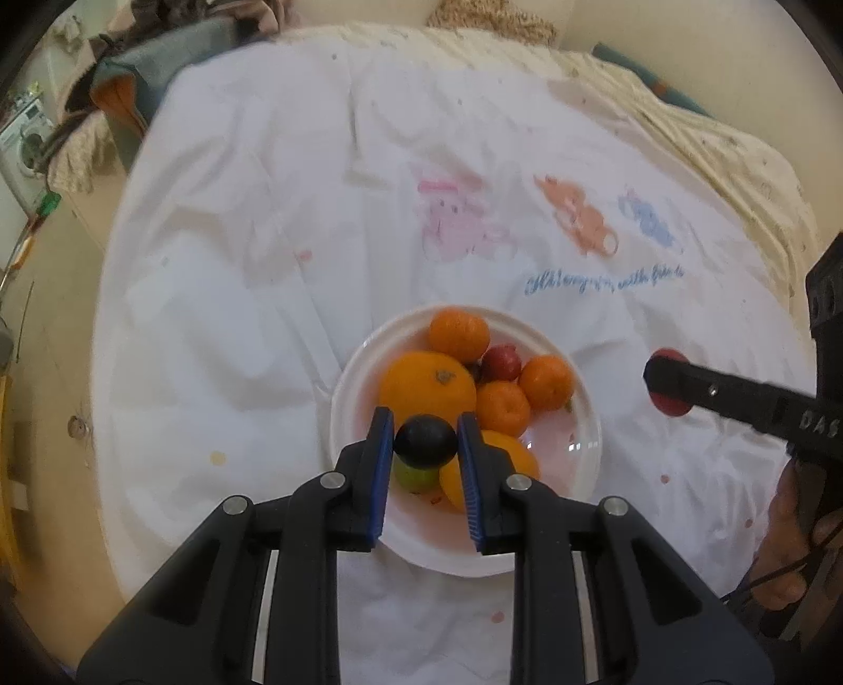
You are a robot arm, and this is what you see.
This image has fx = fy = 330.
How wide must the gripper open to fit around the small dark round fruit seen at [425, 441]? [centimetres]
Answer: I'd say 2.1 centimetres.
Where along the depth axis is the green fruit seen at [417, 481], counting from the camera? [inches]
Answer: Roughly 7.4 inches from the viewpoint.
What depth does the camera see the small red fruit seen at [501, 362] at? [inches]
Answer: I'd say 9.2 inches.
